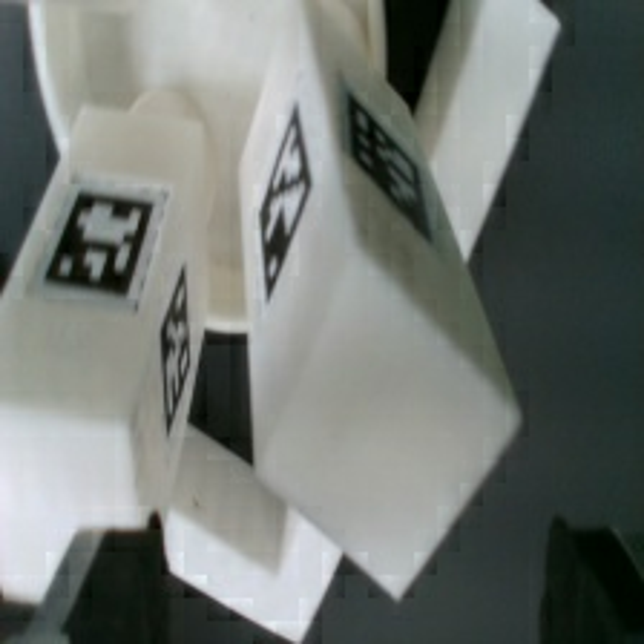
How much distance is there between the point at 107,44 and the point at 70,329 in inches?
2.96

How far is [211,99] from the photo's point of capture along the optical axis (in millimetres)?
162

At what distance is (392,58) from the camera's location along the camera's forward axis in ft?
0.520

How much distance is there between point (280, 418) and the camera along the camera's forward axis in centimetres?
8.7

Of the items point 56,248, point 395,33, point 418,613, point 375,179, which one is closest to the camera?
point 375,179

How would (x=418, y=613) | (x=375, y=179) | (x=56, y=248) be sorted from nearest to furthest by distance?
(x=375, y=179), (x=56, y=248), (x=418, y=613)

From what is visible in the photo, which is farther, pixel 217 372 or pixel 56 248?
pixel 217 372

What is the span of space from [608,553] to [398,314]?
40mm

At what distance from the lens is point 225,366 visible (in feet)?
0.655

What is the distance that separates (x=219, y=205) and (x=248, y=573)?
0.089 metres

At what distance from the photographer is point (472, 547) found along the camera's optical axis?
228 millimetres

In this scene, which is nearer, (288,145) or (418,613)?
(288,145)

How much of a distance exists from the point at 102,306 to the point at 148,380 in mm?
16

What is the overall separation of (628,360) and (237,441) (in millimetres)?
172

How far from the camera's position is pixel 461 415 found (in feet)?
0.272

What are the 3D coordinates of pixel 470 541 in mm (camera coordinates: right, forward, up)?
(71, 226, -63)

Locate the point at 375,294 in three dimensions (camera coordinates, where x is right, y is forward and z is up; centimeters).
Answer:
(0.8, 7.7, 0.2)

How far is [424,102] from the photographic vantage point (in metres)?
0.157

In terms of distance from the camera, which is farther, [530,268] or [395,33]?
[530,268]

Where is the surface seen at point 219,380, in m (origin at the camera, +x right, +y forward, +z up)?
(-0.047, 0.202, -0.016)

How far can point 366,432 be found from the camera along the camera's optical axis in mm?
86

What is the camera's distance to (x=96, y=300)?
0.112 metres
